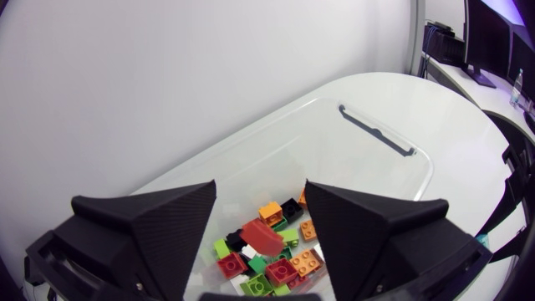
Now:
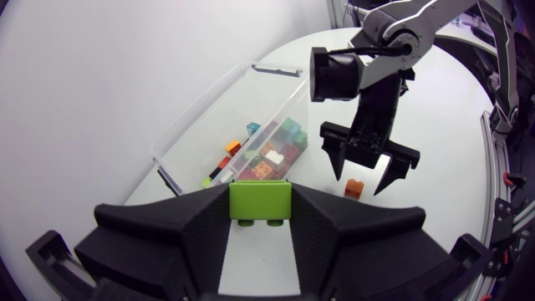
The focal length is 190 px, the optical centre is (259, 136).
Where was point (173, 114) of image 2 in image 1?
[201, 123]
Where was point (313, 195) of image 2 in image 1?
on the gripper
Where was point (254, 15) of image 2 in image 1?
[331, 30]
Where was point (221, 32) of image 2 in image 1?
[291, 37]
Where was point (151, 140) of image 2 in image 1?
[164, 146]
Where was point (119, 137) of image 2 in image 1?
[124, 131]
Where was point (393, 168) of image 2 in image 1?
out of view
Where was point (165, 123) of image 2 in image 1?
[188, 130]
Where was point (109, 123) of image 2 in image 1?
[114, 110]
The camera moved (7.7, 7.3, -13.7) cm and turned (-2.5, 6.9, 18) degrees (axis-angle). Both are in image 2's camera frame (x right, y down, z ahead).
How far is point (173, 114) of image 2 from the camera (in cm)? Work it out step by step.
Same point in image 1: (201, 123)
Lens distortion: too large to triangulate
Depth ≈ 57.6 cm
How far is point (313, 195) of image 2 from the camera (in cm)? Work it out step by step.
Same point in image 1: it moves with the camera, so can't triangulate
Depth ≈ 7.4 cm
